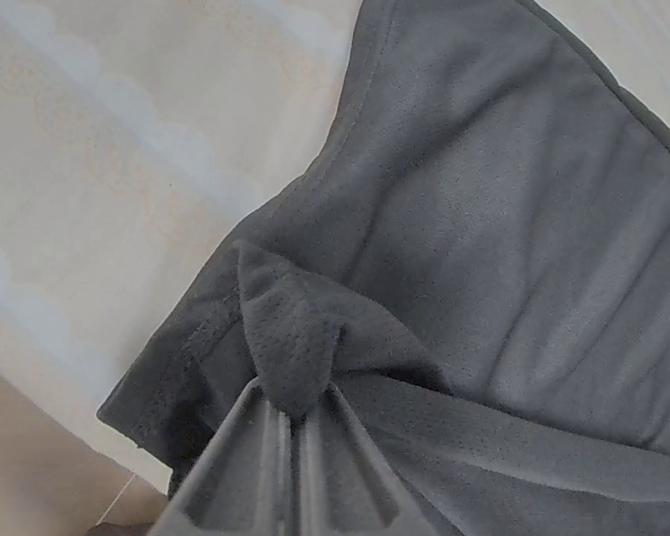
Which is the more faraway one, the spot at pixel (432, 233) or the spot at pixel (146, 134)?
The spot at pixel (432, 233).
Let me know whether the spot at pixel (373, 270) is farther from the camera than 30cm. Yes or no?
No.
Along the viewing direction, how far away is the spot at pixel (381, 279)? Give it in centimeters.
14.0cm.
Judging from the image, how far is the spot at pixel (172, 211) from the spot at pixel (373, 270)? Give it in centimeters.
7.4cm.
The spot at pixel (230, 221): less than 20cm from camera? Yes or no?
Yes.
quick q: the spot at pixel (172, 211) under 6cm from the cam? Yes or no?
No.
